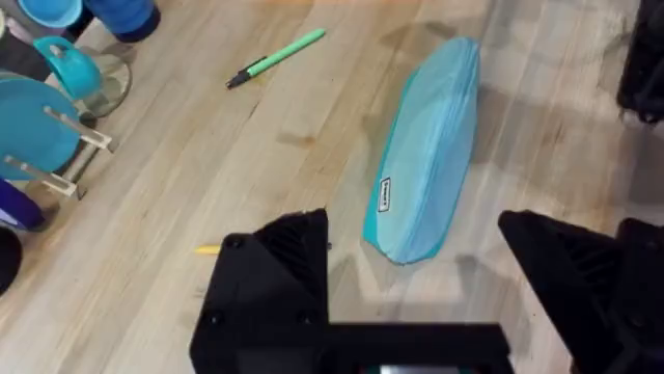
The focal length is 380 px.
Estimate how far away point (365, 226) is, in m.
0.380
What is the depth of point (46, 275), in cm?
42.5
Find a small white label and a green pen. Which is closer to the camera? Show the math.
Small white label: pixel (386, 183), depth ≈ 35.5 cm
Green pen: pixel (268, 61), depth ≈ 48.1 cm
Depths: 35.5 < 48.1
Closer: small white label
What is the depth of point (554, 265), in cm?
14.3
